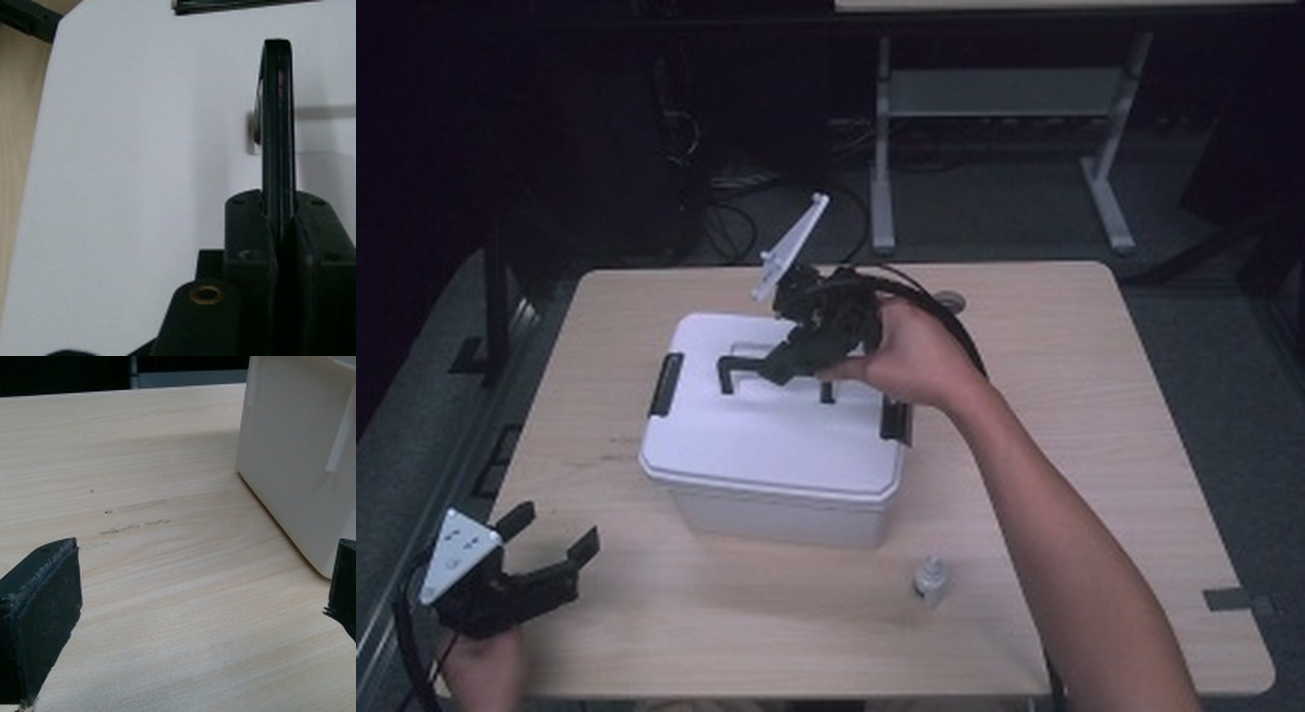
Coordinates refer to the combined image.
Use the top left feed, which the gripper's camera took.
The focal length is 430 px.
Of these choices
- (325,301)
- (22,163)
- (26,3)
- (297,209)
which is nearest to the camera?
(325,301)

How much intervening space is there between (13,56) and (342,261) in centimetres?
37.4

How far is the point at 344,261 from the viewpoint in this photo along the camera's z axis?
0.070 m

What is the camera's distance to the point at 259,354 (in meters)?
0.075

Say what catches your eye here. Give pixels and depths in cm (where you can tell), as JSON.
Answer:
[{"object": "lid", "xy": [138, 171]}, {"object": "thin black handle", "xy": [277, 124], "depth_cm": 10.0}]

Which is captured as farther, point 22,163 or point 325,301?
point 22,163

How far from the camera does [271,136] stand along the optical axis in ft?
0.327

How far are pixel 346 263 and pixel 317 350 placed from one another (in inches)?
0.67

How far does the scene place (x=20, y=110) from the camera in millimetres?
365

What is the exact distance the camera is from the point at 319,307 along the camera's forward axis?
0.071m

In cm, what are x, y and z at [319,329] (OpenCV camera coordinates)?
(2.5, 2.6, 7.2)

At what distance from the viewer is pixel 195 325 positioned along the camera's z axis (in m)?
0.063

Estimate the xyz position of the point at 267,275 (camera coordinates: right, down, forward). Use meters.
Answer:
(0.016, 0.017, 0.074)

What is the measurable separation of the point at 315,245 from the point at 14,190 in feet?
0.991

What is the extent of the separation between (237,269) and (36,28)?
29.5cm

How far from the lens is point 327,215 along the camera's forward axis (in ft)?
0.288

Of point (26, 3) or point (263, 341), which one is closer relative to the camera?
point (263, 341)

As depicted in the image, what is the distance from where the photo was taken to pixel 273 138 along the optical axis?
0.325ft
